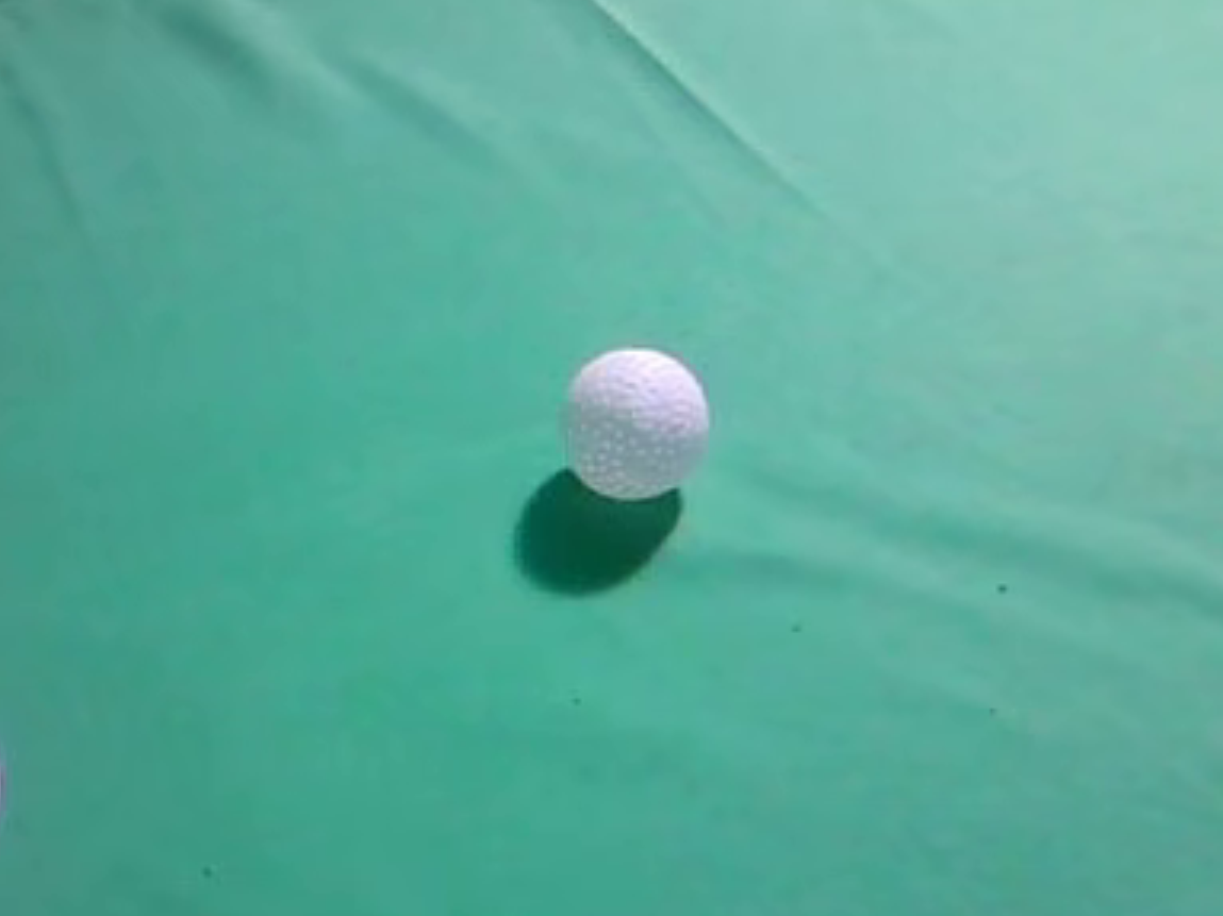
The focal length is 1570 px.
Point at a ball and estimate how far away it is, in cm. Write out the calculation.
Position in the image: (637, 422)
Edge pixels: (637, 349), (637, 499)
Apparent span = 499 − 349 = 150 px
Real span ≈ 3.8 cm
Distance from the camera = focal length × real span ÷ apparent span = 1570 × 3.8 ÷ 150 = 39.8 cm
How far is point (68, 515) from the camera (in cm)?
44.1
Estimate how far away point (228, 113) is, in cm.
58.6
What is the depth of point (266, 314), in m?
0.499
